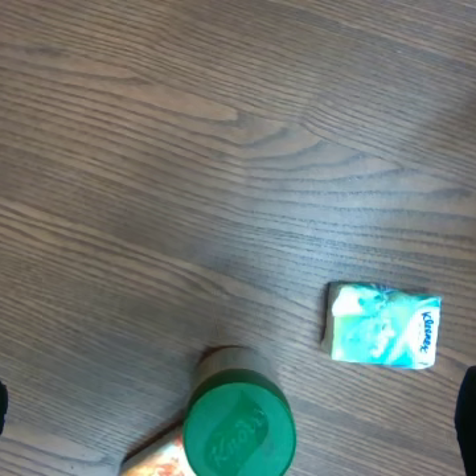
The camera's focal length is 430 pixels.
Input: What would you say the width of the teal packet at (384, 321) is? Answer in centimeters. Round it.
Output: Probably around 5 cm.
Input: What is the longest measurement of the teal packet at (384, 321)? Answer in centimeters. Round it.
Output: Looks like 8 cm.
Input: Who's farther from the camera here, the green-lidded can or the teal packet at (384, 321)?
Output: The teal packet is deeper.
